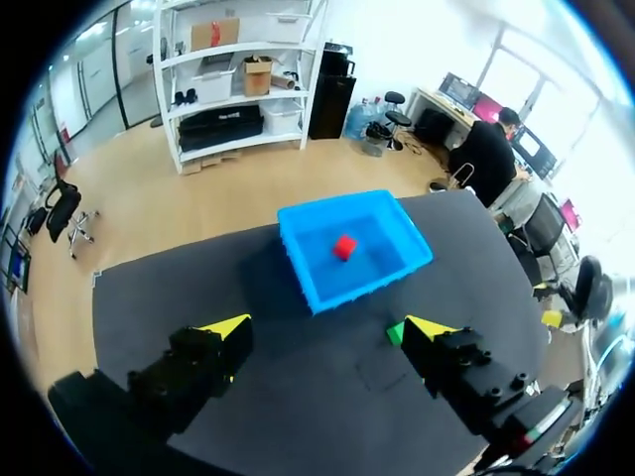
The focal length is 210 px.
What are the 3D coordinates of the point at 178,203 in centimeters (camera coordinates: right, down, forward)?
(-107.8, -28.1, 121.3)

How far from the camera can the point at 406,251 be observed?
15.24 inches

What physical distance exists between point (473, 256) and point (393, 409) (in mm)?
424

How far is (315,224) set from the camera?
0.379 meters

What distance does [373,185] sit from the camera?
5.477 feet

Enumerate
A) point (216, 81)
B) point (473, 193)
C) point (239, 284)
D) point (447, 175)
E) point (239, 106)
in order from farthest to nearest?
point (447, 175) > point (239, 106) > point (216, 81) > point (473, 193) > point (239, 284)

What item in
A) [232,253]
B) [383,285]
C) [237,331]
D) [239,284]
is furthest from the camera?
[232,253]

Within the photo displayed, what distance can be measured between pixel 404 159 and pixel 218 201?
185.5cm

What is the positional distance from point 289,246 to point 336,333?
6.04 inches

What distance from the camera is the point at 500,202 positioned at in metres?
1.782

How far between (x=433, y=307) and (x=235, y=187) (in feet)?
4.717

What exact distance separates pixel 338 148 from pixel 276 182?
0.783 meters

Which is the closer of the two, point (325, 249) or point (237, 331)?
point (237, 331)

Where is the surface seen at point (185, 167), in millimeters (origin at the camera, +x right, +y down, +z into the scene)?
(-1183, -629, 1363)

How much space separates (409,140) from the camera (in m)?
2.313

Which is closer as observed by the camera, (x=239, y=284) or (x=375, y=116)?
(x=239, y=284)

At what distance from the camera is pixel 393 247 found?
1.351 feet

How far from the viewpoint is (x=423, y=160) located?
2137 mm

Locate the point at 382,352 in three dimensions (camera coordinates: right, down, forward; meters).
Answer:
(0.090, 0.178, 0.297)

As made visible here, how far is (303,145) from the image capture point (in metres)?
1.715

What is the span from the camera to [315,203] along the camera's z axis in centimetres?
33.8

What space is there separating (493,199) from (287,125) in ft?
6.870

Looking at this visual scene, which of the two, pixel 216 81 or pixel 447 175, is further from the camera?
pixel 447 175
